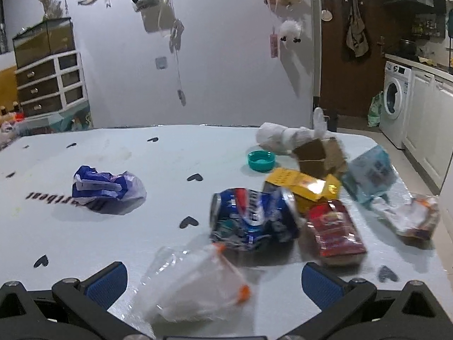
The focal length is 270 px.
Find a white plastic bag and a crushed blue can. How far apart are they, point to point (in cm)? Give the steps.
White plastic bag: at (192, 285), depth ≈ 22.2 cm
Crushed blue can: at (247, 218), depth ≈ 29.8 cm
Gap across the image ≈ 7.8 cm
Depth gap = 29.8 − 22.2 = 7.6 cm
Total distance = √(gap across the image² + depth gap²) = √(7.8² + 7.6²) = 10.9 cm
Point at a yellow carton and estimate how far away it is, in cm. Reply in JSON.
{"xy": [308, 189], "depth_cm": 33.9}
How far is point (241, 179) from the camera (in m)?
0.438
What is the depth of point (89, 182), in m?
0.391
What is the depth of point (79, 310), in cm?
7.3
